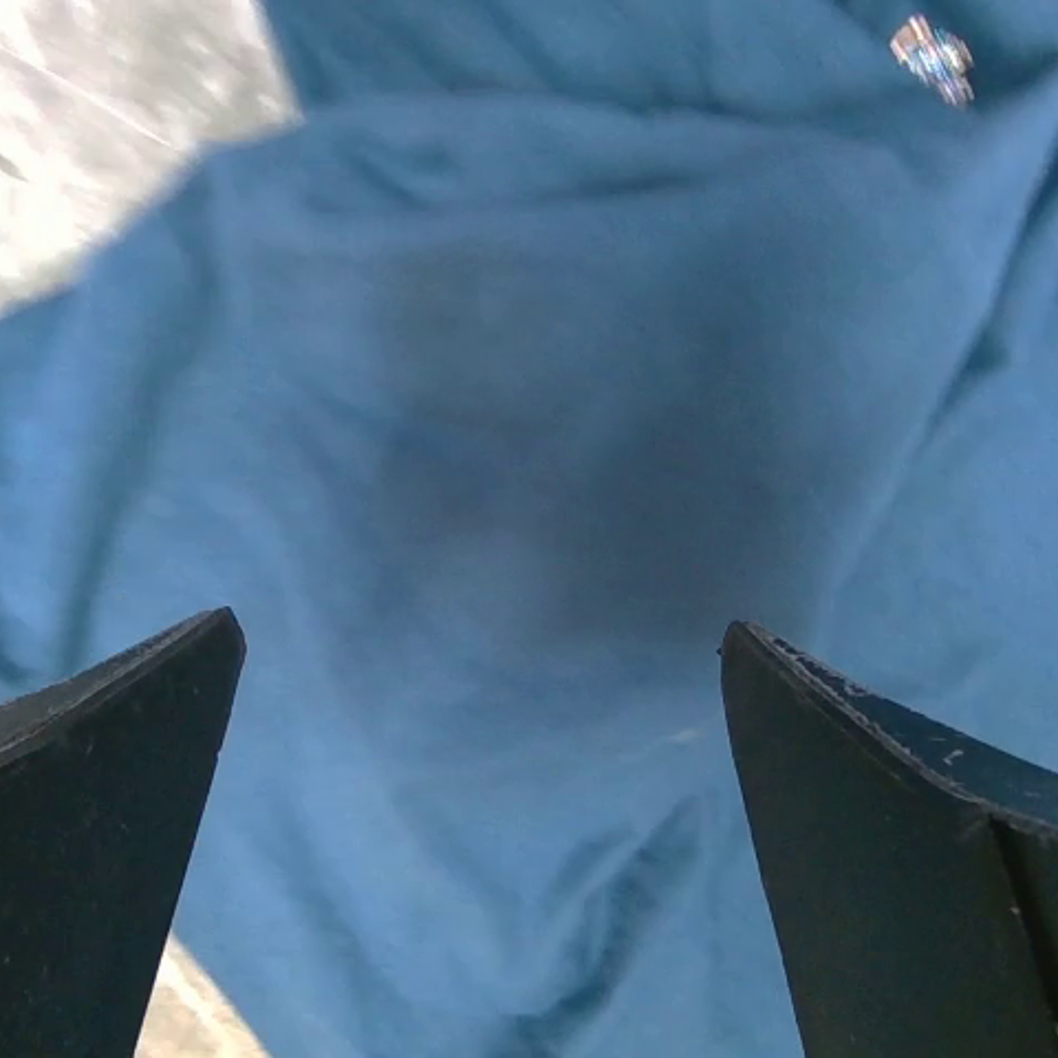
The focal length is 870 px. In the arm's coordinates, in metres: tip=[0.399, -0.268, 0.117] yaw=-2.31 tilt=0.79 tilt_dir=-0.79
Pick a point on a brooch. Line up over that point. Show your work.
Brooch: at (933, 54)
Spot straight below the gripper: (476, 568)
Offset right in the picture ≈ 0.111 m
Offset up in the picture ≈ 0.131 m
Picture right, in the arm's axes = (cos(yaw), sin(yaw)) = (cos(-2.31), sin(-2.31)) = (-0.674, -0.739)
Picture up, in the arm's axes = (-sin(yaw), cos(yaw)) = (0.739, -0.674)
Move = offset right * picture right + offset up * picture up = 0.111 * (-0.674, -0.739) + 0.131 * (0.739, -0.674) = (0.022, -0.170) m
Goal = tip + move = (0.399, -0.268) + (0.022, -0.170) = (0.421, -0.438) m
Length of the move = sqrt(0.022^2 + (-0.170)^2) = 0.171 m
Lined up before moving (within 0.02 m)? 0.171 >= 0.02, so no
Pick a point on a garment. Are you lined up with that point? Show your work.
Garment: at (624, 329)
Spot straight below the gripper: (476, 568)
Offset right in the picture ≈ 0.039 m
Offset up in the picture ≈ 0.065 m
Picture right, in the arm's axes = (cos(yaw), sin(yaw)) = (cos(-2.31), sin(-2.31)) = (-0.674, -0.739)
Picture up, in the arm's axes = (-sin(yaw), cos(yaw)) = (0.739, -0.674)
Move = offset right * picture right + offset up * picture up = 0.039 * (-0.674, -0.739) + 0.065 * (0.739, -0.674) = (0.022, -0.073) m
Goal = tip + move = (0.399, -0.268) + (0.022, -0.073) = (0.421, -0.341) m
Length of the move = sqrt(0.022^2 + (-0.073)^2) = 0.076 m
Lined up (within 0.02 m)? 0.076 >= 0.02, so no
